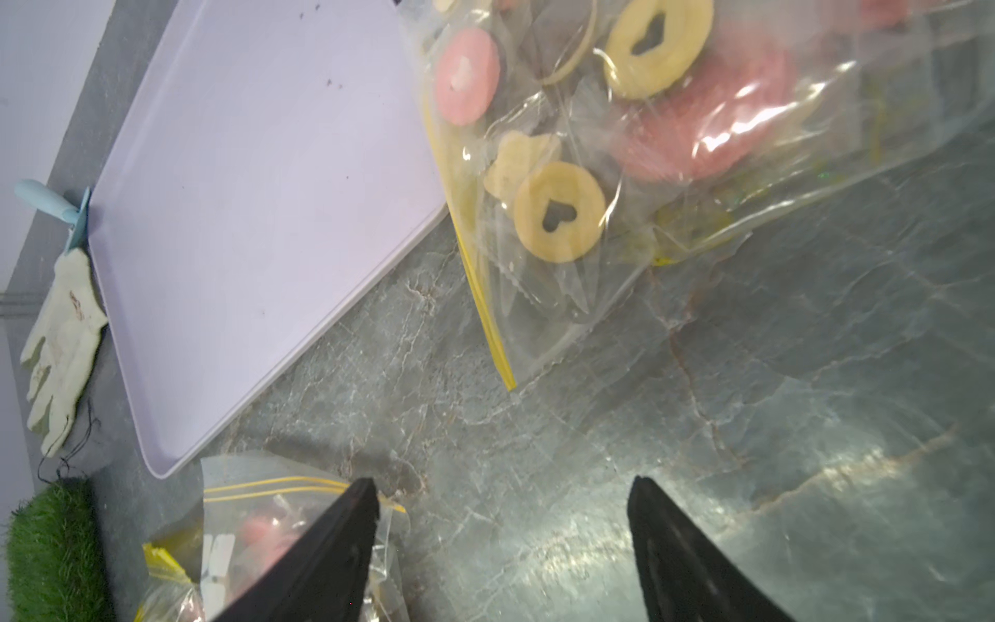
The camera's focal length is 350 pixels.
**Question:** Does the lilac tray at x=267, y=193 appear on the left or right relative to the tool tip? Answer in a sentence.
**Answer:** The answer is left.

**Question:** Does the ziploc bag at x=267, y=495 appear on the left or right relative to the tool tip? Answer in a sentence.
**Answer:** The answer is left.

**Question:** Say the depth of the lilac tray at x=267, y=193. Roughly is fine. Answer in a sentence.
**Answer:** It's about 9 inches away.

